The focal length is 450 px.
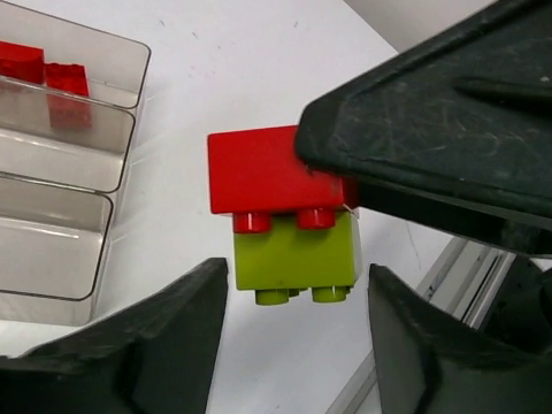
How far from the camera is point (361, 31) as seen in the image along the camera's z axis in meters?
0.653

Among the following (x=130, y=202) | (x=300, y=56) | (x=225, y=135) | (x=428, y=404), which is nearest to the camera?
(x=428, y=404)

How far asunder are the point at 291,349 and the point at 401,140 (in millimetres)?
310

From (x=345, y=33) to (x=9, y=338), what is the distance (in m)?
0.538

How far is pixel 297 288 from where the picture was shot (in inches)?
4.65

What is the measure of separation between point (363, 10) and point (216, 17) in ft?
0.882

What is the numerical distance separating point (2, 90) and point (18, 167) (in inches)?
2.36

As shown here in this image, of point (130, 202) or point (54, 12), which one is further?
point (54, 12)

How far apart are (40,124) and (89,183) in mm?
59

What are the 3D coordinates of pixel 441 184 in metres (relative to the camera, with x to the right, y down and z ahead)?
(0.033, -0.005, 0.089)

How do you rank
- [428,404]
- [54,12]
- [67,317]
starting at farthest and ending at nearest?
[54,12]
[67,317]
[428,404]

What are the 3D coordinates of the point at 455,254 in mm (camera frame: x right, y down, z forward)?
(206, 54, 500)

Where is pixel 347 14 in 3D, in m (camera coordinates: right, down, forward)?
(0.106, -0.282, 0.663)

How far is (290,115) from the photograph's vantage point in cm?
51.3

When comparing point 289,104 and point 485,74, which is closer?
point 485,74

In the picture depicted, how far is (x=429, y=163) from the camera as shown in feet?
0.295

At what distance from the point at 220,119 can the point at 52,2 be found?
0.201 metres

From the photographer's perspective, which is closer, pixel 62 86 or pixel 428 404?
pixel 428 404

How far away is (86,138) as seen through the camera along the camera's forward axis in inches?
15.53

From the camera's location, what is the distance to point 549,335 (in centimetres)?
40.1

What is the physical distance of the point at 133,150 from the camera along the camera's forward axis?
1.373 ft

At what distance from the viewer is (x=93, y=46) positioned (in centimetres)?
40.7

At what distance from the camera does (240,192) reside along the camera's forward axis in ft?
0.354
